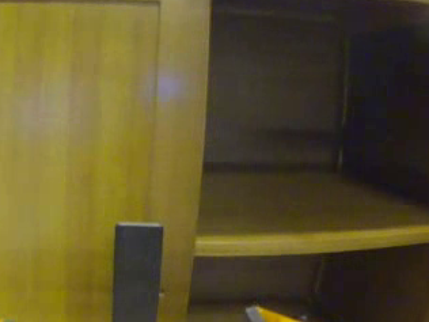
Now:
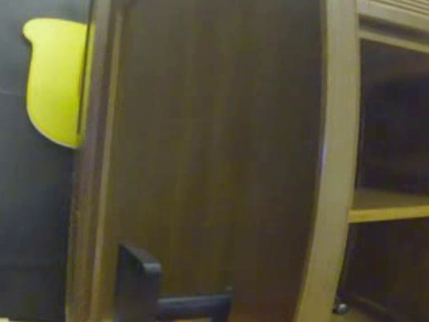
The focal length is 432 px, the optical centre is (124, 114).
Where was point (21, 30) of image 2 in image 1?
out of view
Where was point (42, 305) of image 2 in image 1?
out of view
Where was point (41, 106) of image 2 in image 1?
out of view
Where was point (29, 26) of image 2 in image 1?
out of view
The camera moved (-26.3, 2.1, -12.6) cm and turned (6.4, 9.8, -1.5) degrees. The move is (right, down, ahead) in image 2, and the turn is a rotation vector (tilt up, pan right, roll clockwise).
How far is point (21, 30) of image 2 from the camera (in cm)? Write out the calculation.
Match in image 1: out of view, so can't triangulate
Depth ≈ 95.6 cm
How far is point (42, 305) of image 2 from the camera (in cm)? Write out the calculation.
Match in image 1: out of view, so can't triangulate
Depth ≈ 89.9 cm
